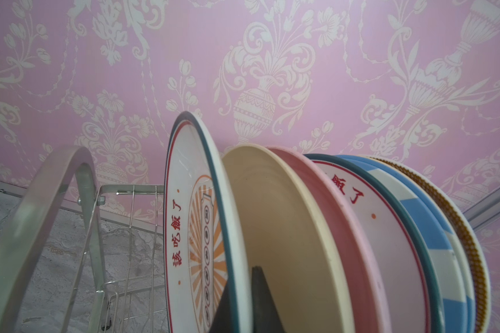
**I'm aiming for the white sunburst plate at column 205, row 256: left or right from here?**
left

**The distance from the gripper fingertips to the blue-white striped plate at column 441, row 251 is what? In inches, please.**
5.4

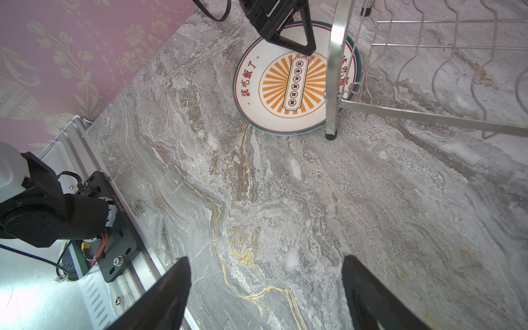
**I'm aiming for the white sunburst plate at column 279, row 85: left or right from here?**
right

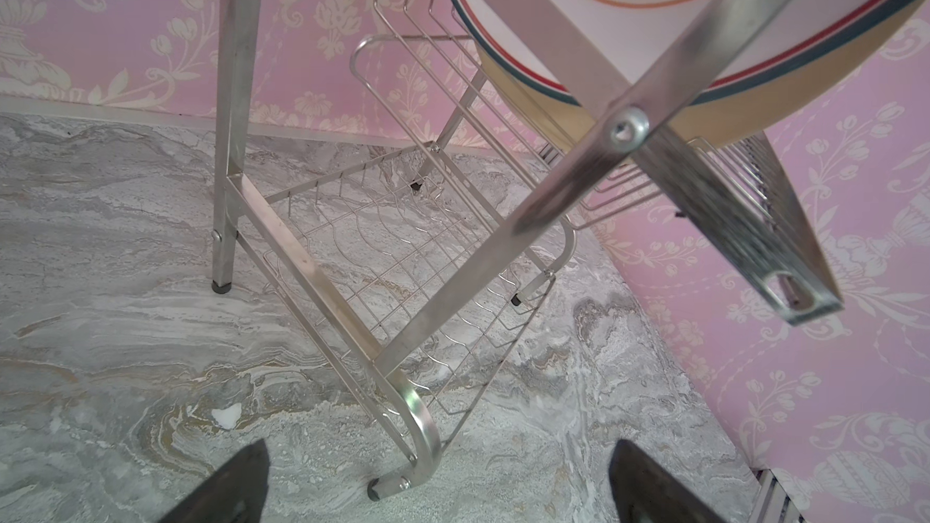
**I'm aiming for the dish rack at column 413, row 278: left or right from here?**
left

